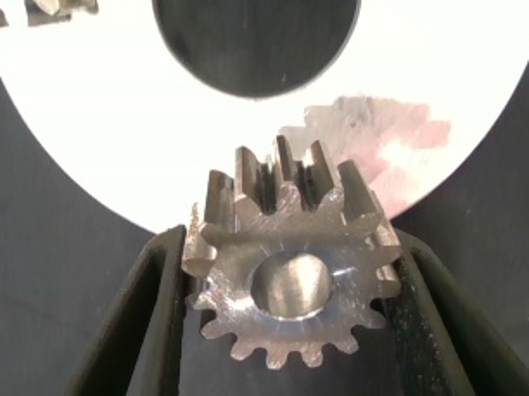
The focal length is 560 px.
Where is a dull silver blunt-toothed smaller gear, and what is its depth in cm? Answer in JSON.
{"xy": [289, 274], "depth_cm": 10.9}
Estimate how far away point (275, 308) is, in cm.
11.2
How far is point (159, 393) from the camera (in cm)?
7.9
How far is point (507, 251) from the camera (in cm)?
16.9
